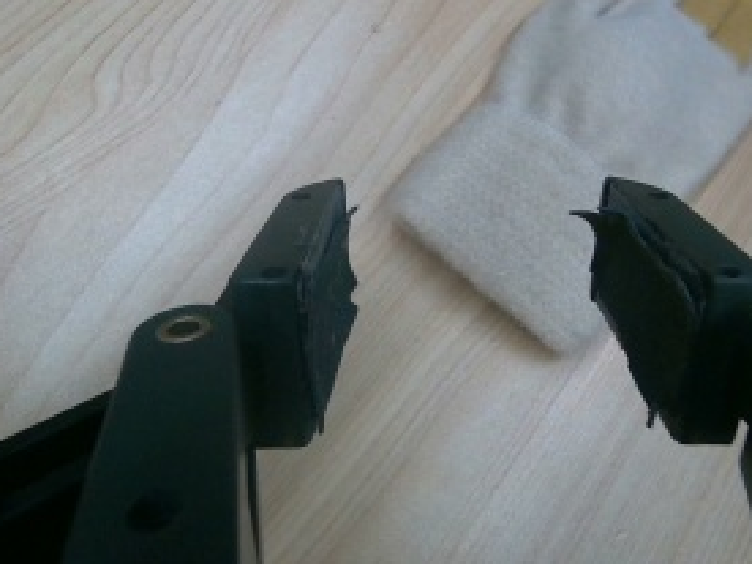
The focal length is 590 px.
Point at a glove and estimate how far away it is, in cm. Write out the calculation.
Location: (622, 96)
Endpoints: (511, 44), (696, 188)
Apparent size = √((696 - 511)² + (188 - 44)²) = 234 px
Physical size ≈ 8.3 cm
Depth = focal length × physical size / apparent size = 590 × 8.3 / 234 = 20.9 cm
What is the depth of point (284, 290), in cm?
7.8
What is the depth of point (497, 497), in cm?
16.6
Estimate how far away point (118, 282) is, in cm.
16.5
